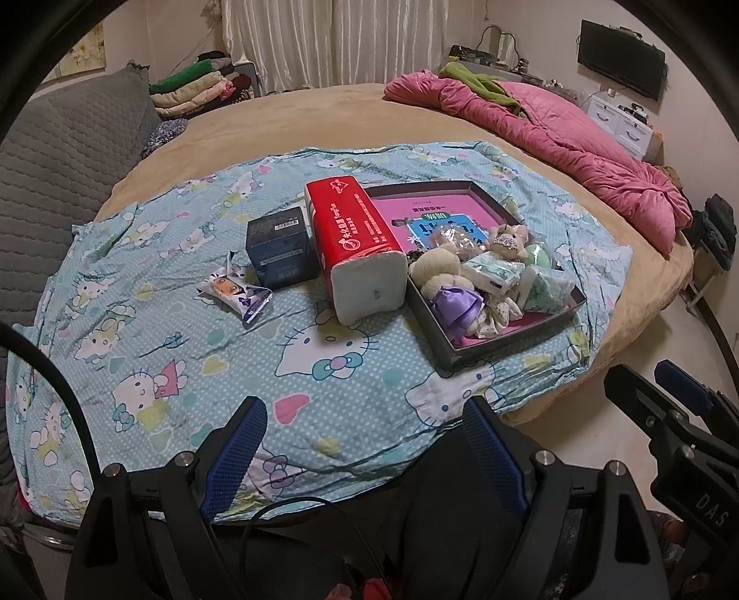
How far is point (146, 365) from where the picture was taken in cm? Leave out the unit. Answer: 26.7
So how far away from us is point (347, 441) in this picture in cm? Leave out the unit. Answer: 24.0
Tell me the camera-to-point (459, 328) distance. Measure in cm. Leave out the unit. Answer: 25.3
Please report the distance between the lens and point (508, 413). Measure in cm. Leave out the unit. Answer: 27.2
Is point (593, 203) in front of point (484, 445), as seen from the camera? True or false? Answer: False
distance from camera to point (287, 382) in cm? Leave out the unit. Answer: 26.6
